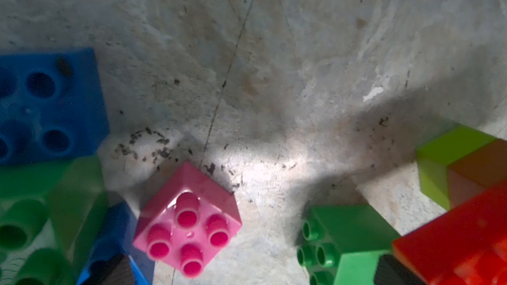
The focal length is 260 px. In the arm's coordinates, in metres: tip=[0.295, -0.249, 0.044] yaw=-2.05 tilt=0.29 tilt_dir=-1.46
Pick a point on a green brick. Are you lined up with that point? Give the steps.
Green brick: pixel (347, 251)
Spot straight below the gripper: (242, 222)
Gap right in the image ≈ 0.046 m
Gap up in the image ≈ -0.012 m
Image right, in the arm's axes = (cos(yaw), sin(yaw)) = (cos(-2.05), sin(-2.05)) = (-0.461, -0.887)
Image up, in the arm's axes = (-sin(yaw), cos(yaw)) = (0.887, -0.461)
Move = gap right × image right + gap up × image up = 0.046 × (-0.461, -0.887) + (-0.012) × (0.887, -0.461) = (-0.032, -0.035) m
Goal = tip + move = (0.295, -0.249) + (-0.032, -0.035) = (0.263, -0.284) m
Length of the move = √((-0.032)² + (-0.035)²) = 0.047 m
Lined up (within 0.02 m)? 0.047 ≥ 0.02, so no
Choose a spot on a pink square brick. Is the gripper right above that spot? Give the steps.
Pink square brick: pixel (189, 232)
Spot straight below the gripper: (242, 222)
Gap right in the image ≈ -0.023 m
Gap up in the image ≈ 0.001 m
Image right, in the arm's axes = (cos(yaw), sin(yaw)) = (cos(-2.05), sin(-2.05)) = (-0.461, -0.887)
Image up, in the arm's axes = (-sin(yaw), cos(yaw)) = (0.887, -0.461)
Move = gap right × image right + gap up × image up = -0.023 × (-0.461, -0.887) + 0.001 × (0.887, -0.461) = (0.011, 0.020) m
Goal = tip + move = (0.295, -0.249) + (0.011, 0.020) = (0.306, -0.229) m
Length of the move = √(0.011² + 0.020²) = 0.023 m
Lined up (within 0.02 m)? 0.023 ≥ 0.02, so no
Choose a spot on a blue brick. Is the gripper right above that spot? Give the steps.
Blue brick: pixel (28, 104)
Spot straight below the gripper: (242, 222)
Gap right in the image ≈ -0.067 m
Gap up in the image ≈ 0.057 m
Image right, in the arm's axes = (cos(yaw), sin(yaw)) = (cos(-2.05), sin(-2.05)) = (-0.461, -0.887)
Image up, in the arm's axes = (-sin(yaw), cos(yaw)) = (0.887, -0.461)
Move = gap right × image right + gap up × image up = -0.067 × (-0.461, -0.887) + 0.057 × (0.887, -0.461) = (0.081, 0.033) m
Goal = tip + move = (0.295, -0.249) + (0.081, 0.033) = (0.376, -0.216) m
Length of the move = √(0.081² + 0.033²) = 0.087 m
Lined up (within 0.02 m)? 0.087 ≥ 0.02, so no
